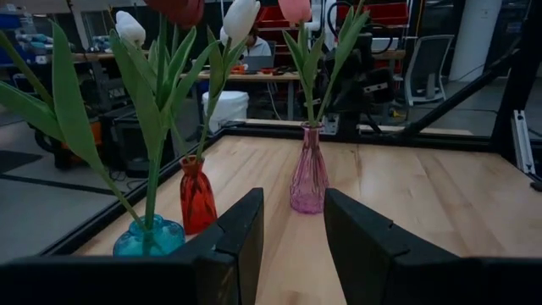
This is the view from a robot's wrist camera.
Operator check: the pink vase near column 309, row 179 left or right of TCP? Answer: right
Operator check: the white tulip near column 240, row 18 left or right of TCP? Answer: left
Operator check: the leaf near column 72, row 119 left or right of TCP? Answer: left
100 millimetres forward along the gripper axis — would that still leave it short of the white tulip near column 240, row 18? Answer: yes
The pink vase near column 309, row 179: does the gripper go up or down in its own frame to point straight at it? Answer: down
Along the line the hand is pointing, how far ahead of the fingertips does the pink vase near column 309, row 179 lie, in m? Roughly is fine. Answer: about 0.31 metres
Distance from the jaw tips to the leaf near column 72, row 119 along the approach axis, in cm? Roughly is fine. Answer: about 9 centimetres
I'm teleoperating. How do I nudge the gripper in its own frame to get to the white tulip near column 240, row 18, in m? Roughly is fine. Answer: left: 0.05 metres / up: 0.09 metres / forward: 0.24 metres
